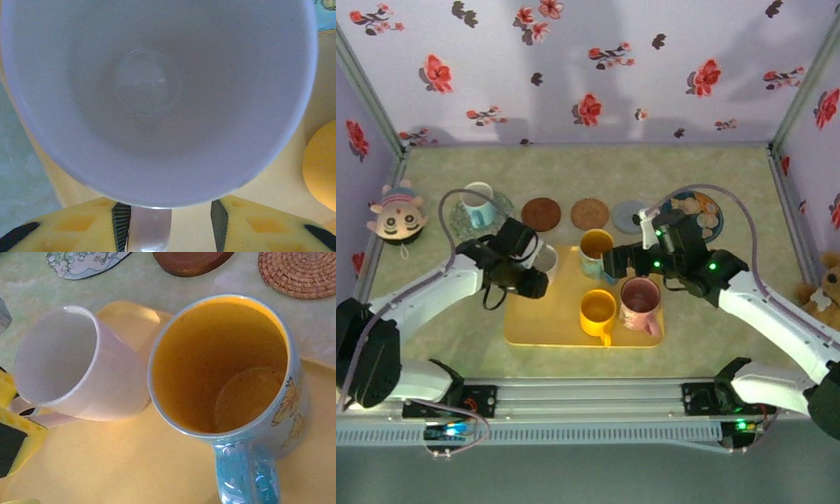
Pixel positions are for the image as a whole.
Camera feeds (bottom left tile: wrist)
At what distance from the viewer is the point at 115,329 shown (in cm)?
38.5

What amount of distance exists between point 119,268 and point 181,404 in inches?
10.31

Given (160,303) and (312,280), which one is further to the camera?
(160,303)

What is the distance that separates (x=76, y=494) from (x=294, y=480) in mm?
205

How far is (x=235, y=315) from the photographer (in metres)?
0.208

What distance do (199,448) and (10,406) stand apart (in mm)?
158

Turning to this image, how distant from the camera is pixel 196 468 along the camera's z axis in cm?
28.6

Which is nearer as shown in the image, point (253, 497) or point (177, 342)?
point (253, 497)

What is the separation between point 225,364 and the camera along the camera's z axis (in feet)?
0.883

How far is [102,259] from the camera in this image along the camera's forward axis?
44.1cm

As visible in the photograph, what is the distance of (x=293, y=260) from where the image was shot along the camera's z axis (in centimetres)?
31.2

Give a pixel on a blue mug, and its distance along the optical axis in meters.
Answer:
[224, 380], 0.284 meters

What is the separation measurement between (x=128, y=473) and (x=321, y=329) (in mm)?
216

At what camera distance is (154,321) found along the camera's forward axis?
1.189 ft

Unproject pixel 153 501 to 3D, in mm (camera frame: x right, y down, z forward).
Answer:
(-12, 107, 294)

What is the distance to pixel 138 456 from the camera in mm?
316

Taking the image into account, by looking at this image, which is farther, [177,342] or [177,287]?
[177,287]

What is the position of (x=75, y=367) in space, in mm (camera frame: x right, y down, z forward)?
(-83, -10, 317)
